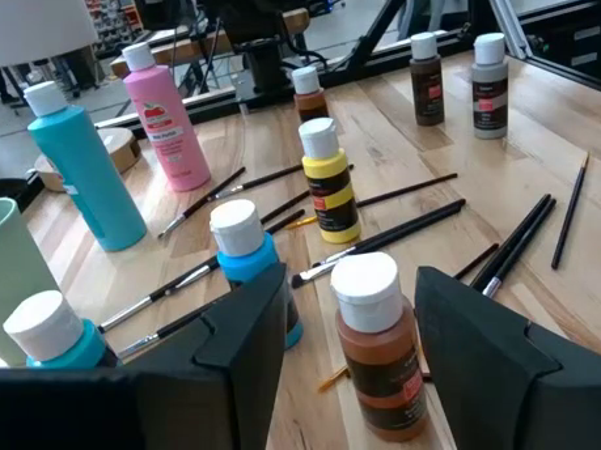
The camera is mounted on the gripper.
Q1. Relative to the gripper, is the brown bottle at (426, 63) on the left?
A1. no

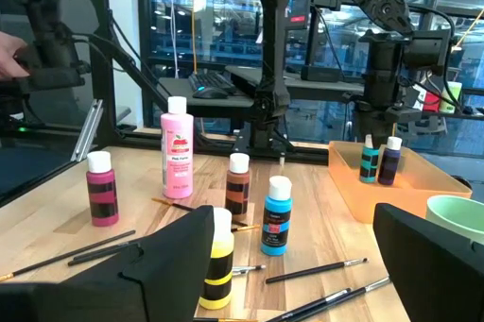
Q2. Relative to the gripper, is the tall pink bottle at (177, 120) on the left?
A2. yes

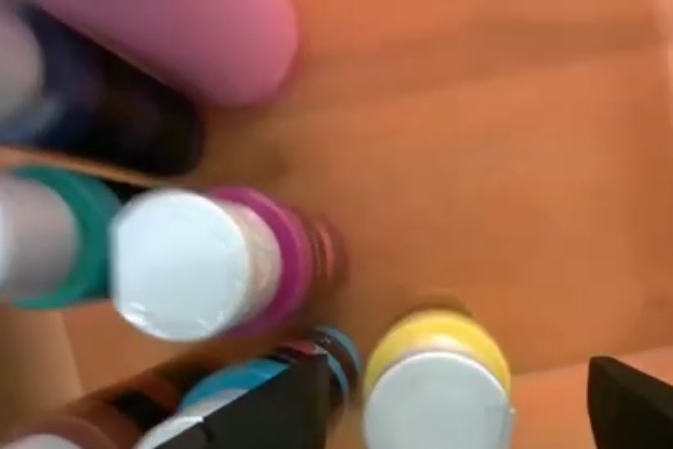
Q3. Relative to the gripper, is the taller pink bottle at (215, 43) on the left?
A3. yes

